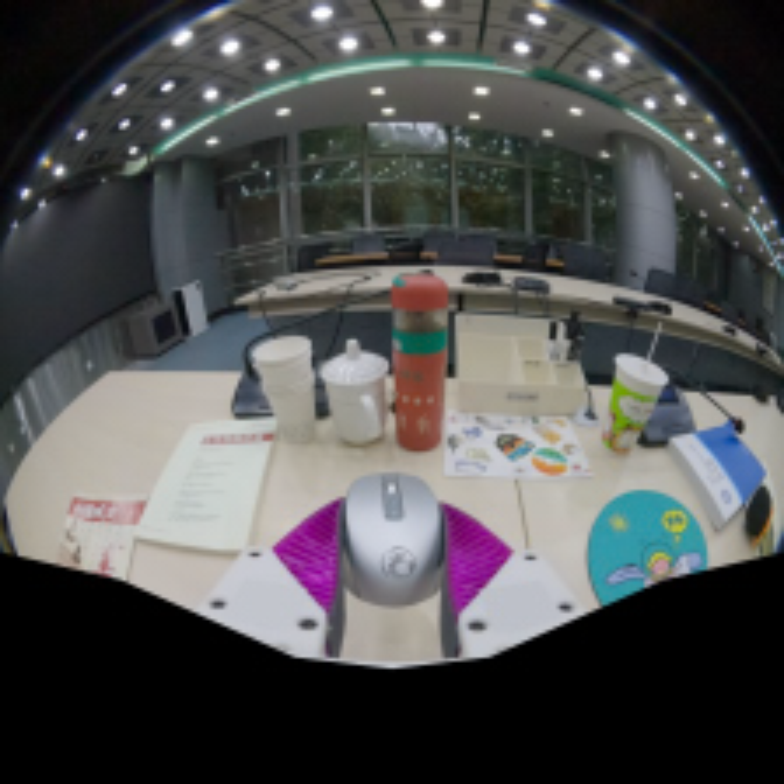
**Is it accurate to tell a viewer of this photo that the green cup at (635, 400) sits on the left side of the white cup at (285, 376)?
Options: no | yes**
no

**If a card slides sideways across the lens and the white cup at (285, 376) is still visible after the green cup at (635, 400) is hidden, which side did the card come from, left or right?
Options: left | right**
right

